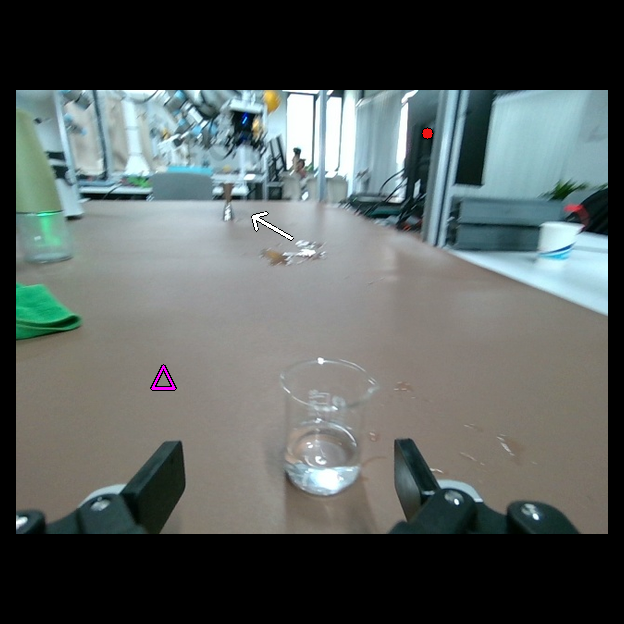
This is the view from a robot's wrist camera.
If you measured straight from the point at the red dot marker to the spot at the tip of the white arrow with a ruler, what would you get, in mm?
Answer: approx. 679 millimeters
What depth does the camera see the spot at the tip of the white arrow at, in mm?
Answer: approx. 1268 millimeters
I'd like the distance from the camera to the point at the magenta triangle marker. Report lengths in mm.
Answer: approx. 299 millimeters
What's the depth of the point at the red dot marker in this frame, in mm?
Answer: approx. 1253 millimeters
